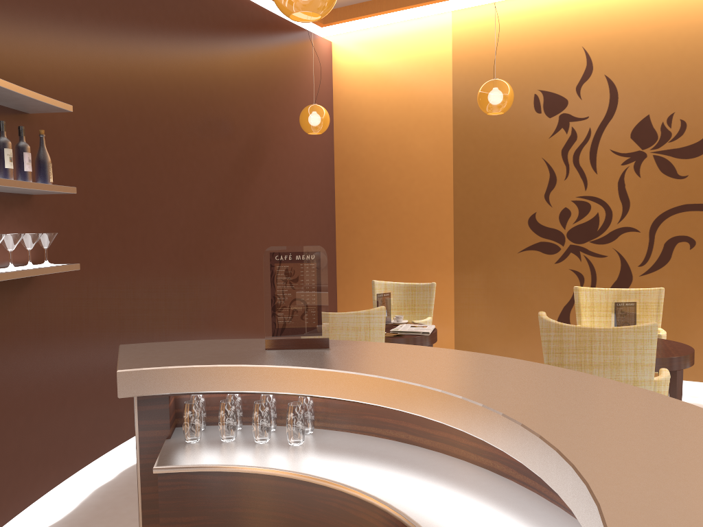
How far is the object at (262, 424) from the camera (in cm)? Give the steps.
Opposite edges: (261, 399), (261, 443)
True size: about 15.6 cm
Size in pixels = 443 - 399 = 44 px
Focal length: about 610 px
Depth = focal length * true size / size in pixels = 610 * 15.6 / 44 = 216.3 cm
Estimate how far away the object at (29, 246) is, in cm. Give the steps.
Opposite edges: (38, 233), (28, 266)
True size: about 17.7 cm
Size in pixels = sqrt((38 - 28)^2 + (266 - 233)^2) = 34 px
Depth = focal length * true size / size in pixels = 610 * 17.7 / 34 = 317.6 cm
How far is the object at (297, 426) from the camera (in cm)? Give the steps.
Opposite edges: (295, 401), (295, 445)
True size: about 15.7 cm
Size in pixels = 445 - 401 = 44 px
Depth = focal length * true size / size in pixels = 610 * 15.7 / 44 = 217.7 cm
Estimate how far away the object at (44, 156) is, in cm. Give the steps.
Opposite edges: (40, 129), (44, 183)
True size: about 29.1 cm
Size in pixels = sqrt((44 - 40)^2 + (183 - 129)^2) = 54 px
Depth = focal length * true size / size in pixels = 610 * 29.1 / 54 = 328.7 cm
